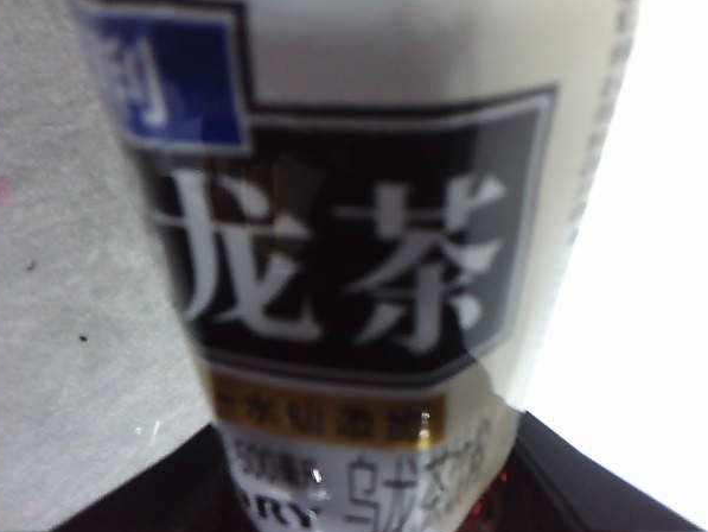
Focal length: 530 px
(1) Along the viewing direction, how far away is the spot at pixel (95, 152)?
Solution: I'd say 23 centimeters.
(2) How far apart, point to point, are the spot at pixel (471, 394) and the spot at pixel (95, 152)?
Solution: It's about 22 centimeters.
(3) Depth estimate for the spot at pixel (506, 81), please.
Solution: The spot at pixel (506, 81) sits about 5 centimeters away.
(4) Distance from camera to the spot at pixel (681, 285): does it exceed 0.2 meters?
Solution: Yes.
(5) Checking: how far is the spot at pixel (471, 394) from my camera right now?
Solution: Its depth is about 7 centimeters.
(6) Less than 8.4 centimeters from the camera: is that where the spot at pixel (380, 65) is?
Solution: Yes.
